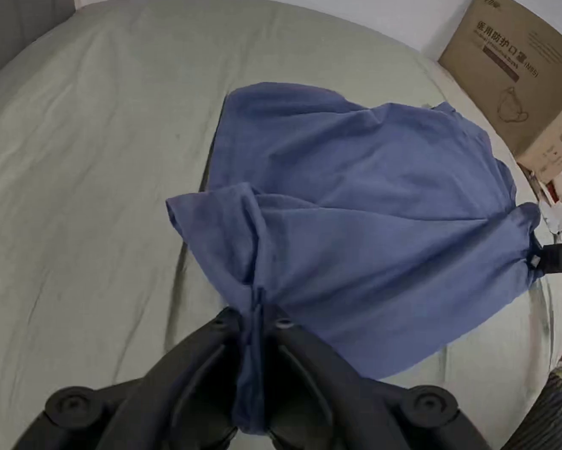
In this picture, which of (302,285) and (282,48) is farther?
(282,48)

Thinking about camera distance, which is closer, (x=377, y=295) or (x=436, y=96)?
(x=377, y=295)

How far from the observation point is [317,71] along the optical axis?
1.122 ft

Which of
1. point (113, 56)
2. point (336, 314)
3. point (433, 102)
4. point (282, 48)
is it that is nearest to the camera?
point (336, 314)

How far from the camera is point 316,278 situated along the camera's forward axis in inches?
6.77

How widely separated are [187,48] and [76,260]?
353 mm

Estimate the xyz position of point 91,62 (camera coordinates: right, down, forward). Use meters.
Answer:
(-0.291, -0.255, 0.240)

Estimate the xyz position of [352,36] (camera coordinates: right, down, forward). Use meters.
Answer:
(0.222, -0.525, 0.536)

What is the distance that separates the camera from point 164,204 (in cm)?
17.6

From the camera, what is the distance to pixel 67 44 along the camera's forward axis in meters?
0.258

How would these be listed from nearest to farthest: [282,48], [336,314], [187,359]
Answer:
[187,359] < [336,314] < [282,48]

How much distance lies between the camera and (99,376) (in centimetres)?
11.0

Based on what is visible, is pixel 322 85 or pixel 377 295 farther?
pixel 322 85

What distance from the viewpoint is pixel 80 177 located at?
0.163 m

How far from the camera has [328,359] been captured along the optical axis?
0.223 feet

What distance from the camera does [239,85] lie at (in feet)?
0.890

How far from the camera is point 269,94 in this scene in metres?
0.246

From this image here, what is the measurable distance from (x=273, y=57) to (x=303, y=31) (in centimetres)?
22.0

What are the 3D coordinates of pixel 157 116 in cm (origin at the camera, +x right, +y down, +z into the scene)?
(-12.8, -11.4, 21.5)

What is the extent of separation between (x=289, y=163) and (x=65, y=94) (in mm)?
312

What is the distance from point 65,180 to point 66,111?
0.394ft

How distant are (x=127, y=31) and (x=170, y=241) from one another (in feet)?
1.559

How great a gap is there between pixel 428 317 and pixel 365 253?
86 mm
